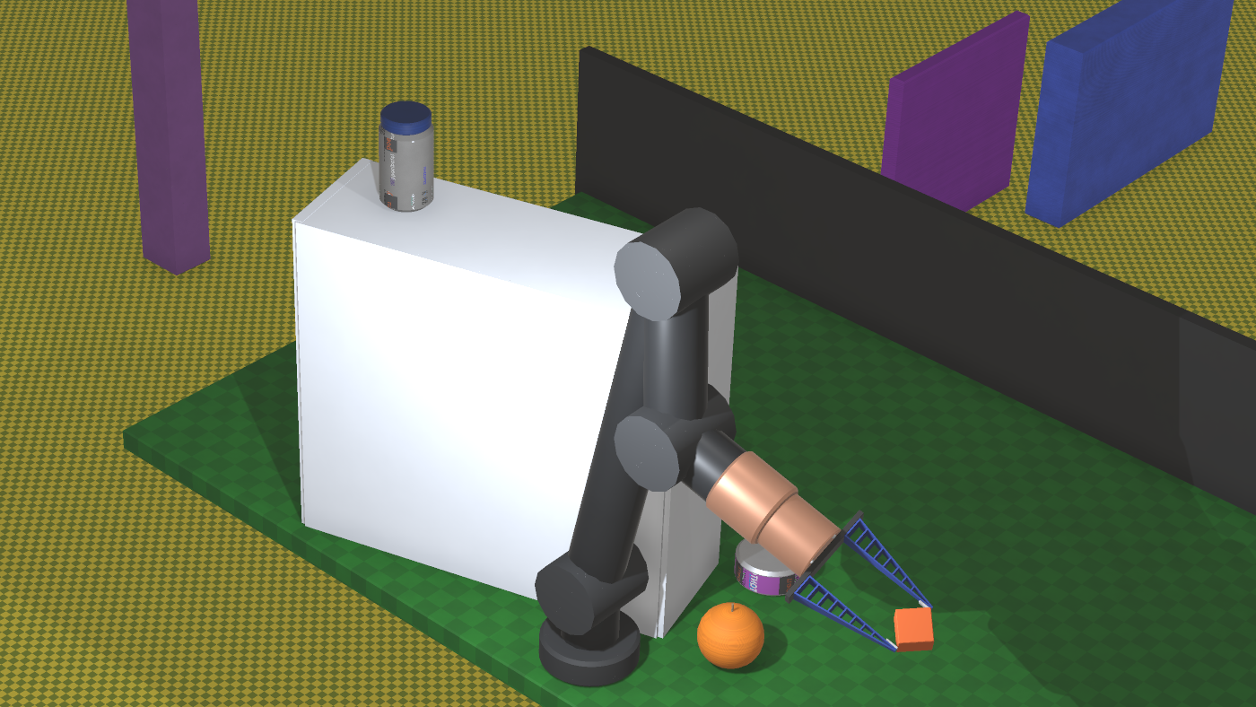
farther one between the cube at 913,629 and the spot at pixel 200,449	the spot at pixel 200,449
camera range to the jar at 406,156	10.3 ft
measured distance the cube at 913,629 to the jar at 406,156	2.6 ft
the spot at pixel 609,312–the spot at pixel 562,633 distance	1.3 ft
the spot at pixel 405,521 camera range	10.9 ft
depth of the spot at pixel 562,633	10.4 ft
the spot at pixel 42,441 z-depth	16.6 ft
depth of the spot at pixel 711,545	10.9 ft
